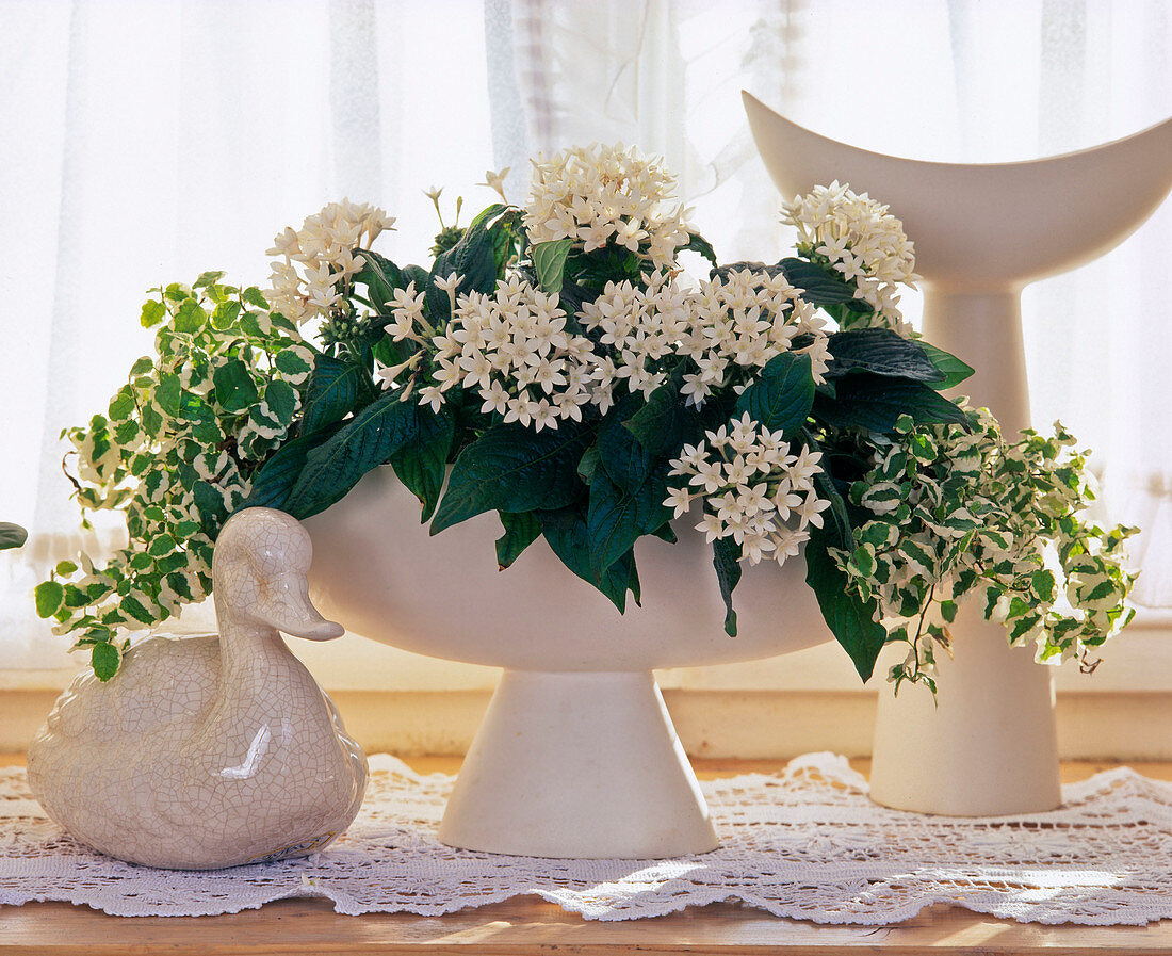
- depth of the white ceramic duck figurine (mm): 709
- closer one (the dark green leaf at (x=514, y=473), the spot at (x=1112, y=225)): dark green leaf at (x=514, y=473)
- closer one (the white pentas flower cluster at (x=700, y=329), the spot at (x=386, y=188)): white pentas flower cluster at (x=700, y=329)
- the white curved-rim vase at (x=558, y=668) range from camera (mm): 751
- range to the spot at (x=1160, y=554) (mm): 978
- estimated 3D distance, the dark green leaf at (x=514, y=473) to the white pentas flower cluster at (x=700, y=329) (mm): 91
